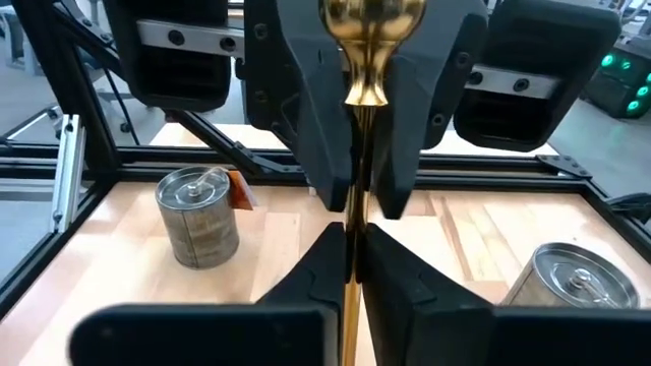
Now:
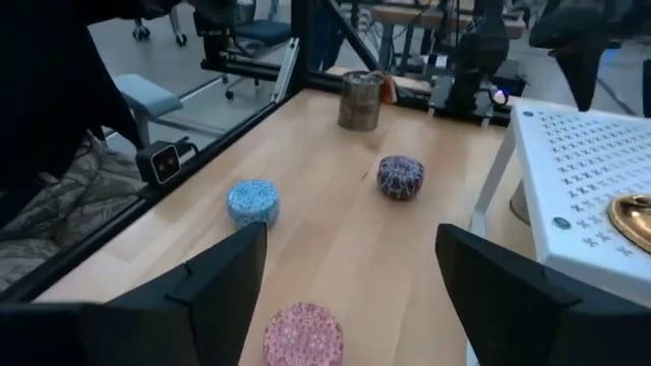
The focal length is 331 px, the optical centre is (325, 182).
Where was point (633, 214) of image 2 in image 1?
out of view
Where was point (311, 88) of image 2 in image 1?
[130, 181]
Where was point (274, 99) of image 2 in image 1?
[55, 226]
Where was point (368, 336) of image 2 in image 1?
out of view
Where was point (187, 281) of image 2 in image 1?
on the gripper
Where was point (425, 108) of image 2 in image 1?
[303, 183]
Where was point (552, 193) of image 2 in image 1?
out of view
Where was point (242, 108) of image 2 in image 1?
hidden
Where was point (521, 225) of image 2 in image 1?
out of view
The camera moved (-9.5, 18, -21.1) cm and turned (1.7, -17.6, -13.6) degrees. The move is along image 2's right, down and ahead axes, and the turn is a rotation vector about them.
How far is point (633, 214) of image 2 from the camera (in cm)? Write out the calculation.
Match in image 1: out of view, so can't triangulate
Depth ≈ 19.3 cm
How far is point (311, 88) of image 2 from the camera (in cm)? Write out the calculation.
Match in image 1: (130, 181)
Lens distortion: small
With the camera's turn undone = (130, 181) rotated by (-1.7, 17.6, 13.6) degrees = (252, 161)
Shift in y = 161 - 88 = 73 px
Pixels from centre = 161 - 182 = -21 px
Depth = (focal length × move down - pixels from centre × move ahead) / shift = (331 × 18 - (-21) × (-21.1)) / 73 = (5958 - 443.1) / 73 = 5514.9 / 73 = 75.5 cm
